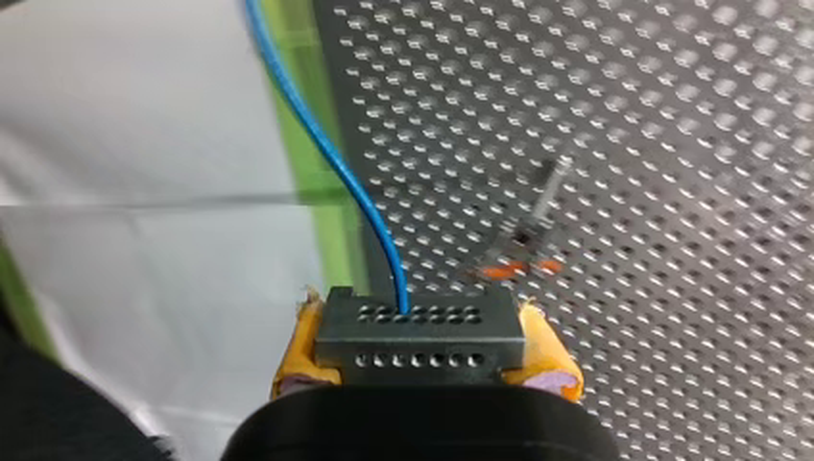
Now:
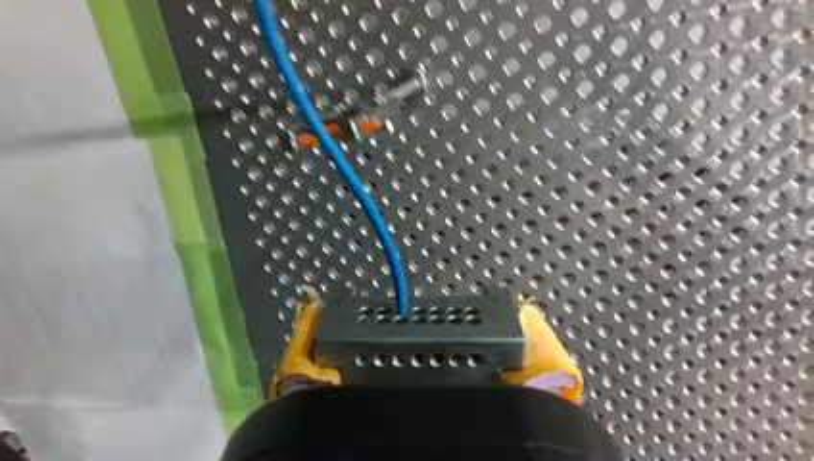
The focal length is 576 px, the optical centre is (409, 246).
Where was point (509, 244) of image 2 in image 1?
[637, 321]
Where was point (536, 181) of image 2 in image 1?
[668, 267]
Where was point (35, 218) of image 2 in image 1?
[205, 262]
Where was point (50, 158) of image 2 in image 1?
[223, 215]
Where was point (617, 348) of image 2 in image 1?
[737, 423]
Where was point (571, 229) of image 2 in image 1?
[699, 312]
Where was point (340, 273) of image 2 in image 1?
hidden
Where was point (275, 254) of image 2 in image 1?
hidden
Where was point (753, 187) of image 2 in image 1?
out of view
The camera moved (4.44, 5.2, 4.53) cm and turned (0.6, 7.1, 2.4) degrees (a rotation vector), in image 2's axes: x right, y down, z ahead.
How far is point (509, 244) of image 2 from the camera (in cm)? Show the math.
Same point in image 1: (637, 321)
Lens distortion: small
Corrected for the turn = (637, 321) rotated by (-0.6, -7.1, -2.4) degrees = (561, 316)
Disparity in y = 316 - 244 = 72 px
Pixels from centre = 316 - 246 = 70 px
Depth = (focal length * move down - pixels from centre * move ahead) / disparity = (576 * 5.2 - 70 * 4.53) / 72 = (2995.2 - 317.1) / 72 = 2678.1 / 72 = 37.2 cm
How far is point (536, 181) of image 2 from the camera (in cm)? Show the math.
Same point in image 1: (668, 267)
Lens distortion: small
Corrected for the turn = (668, 267) rotated by (-0.6, -7.1, -2.4) degrees = (587, 263)
Disparity in y = 263 - 181 = 82 px
Pixels from centre = 263 - 246 = 17 px
Depth = (focal length * move down - pixels from centre * move ahead) / disparity = (576 * 5.2 - 17 * 4.53) / 82 = (2995.2 - 77.01) / 82 = 2918.19 / 82 = 35.6 cm
